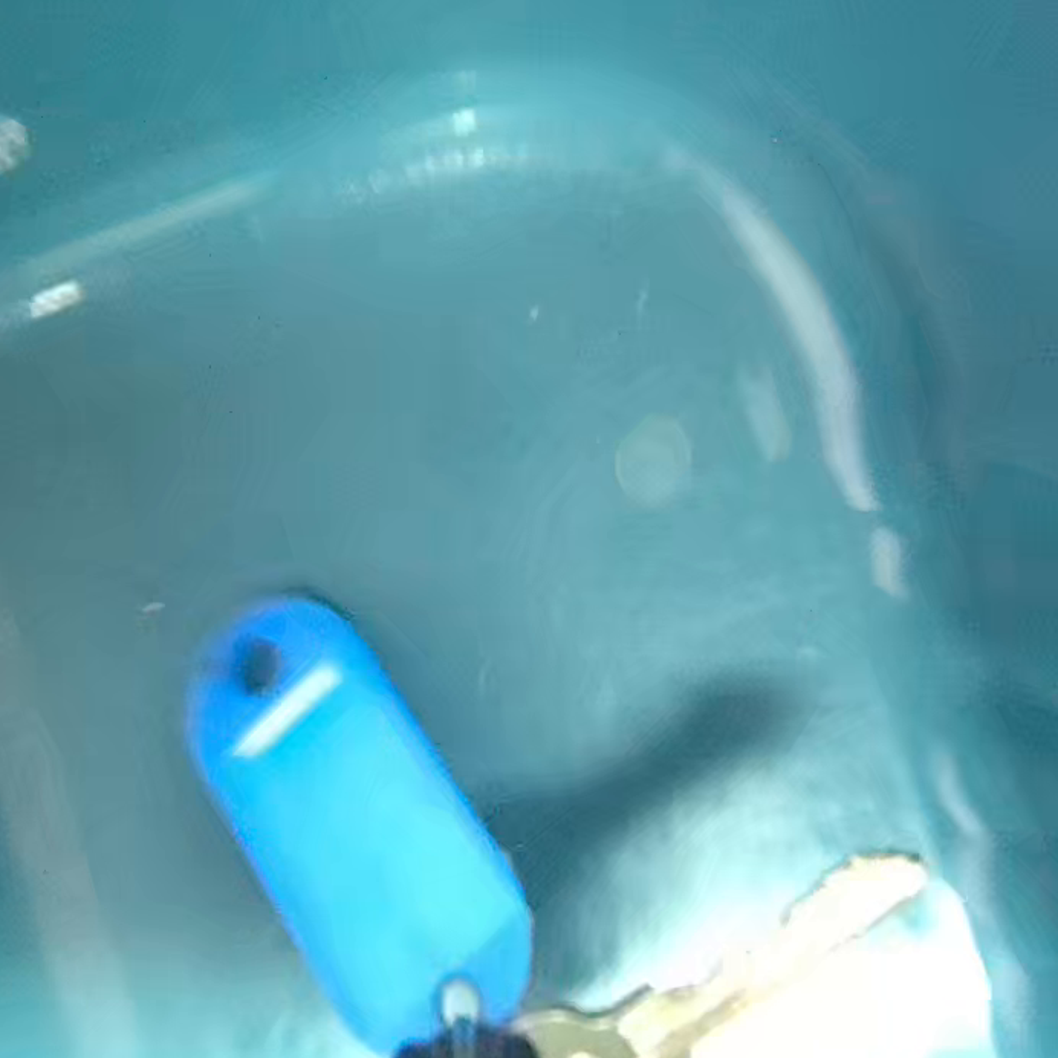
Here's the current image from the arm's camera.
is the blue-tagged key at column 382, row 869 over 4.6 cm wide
no

